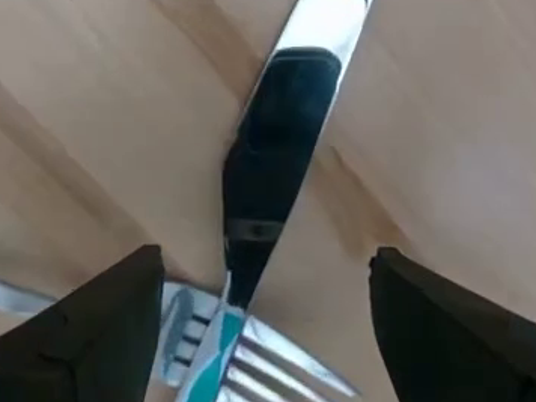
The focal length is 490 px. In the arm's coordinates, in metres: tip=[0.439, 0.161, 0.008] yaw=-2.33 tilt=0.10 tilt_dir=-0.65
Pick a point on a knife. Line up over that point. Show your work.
Knife: at (282, 131)
Going straight down, the gripper lands at: (266, 254)
Error right in the image ≈ 0.004 m
Error up in the image ≈ 0.028 m
Image right, in the arm's axes = (cos(yaw), sin(yaw)) = (cos(-2.33), sin(-2.33)) = (-0.688, -0.725)
Image up, in the arm's axes = (-sin(yaw), cos(yaw)) = (0.725, -0.688)
Move = error right * image right + error up * image up = 0.004 * (-0.688, -0.725) + 0.028 * (0.725, -0.688) = (0.018, -0.022) m
Goal = tip + move = (0.439, 0.161) + (0.018, -0.022) = (0.457, 0.139) m
Length of the move = sqrt(0.018^2 + (-0.022)^2) = 0.028 m
Lined up to begin with (within 0.02 m)? 0.028 >= 0.02, so no
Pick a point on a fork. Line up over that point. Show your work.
Fork: at (255, 366)
Going straight down, the gripper lands at: (266, 254)
Error right in the image ≈ -0.001 m
Error up in the image ≈ -0.033 m
Image right, in the arm's axes = (cos(yaw), sin(yaw)) = (cos(-2.33), sin(-2.33)) = (-0.688, -0.725)
Image up, in the arm's axes = (-sin(yaw), cos(yaw)) = (0.725, -0.688)
Move = error right * image right + error up * image up = -0.001 * (-0.688, -0.725) + (-0.033) * (0.725, -0.688) = (-0.023, 0.023) m
Goal = tip + move = (0.439, 0.161) + (-0.023, 0.023) = (0.416, 0.184) m
Length of the move = sqrt((-0.023)^2 + 0.023^2) = 0.033 m
Lined up to begin with (within 0.02 m)? 0.033 >= 0.02, so no
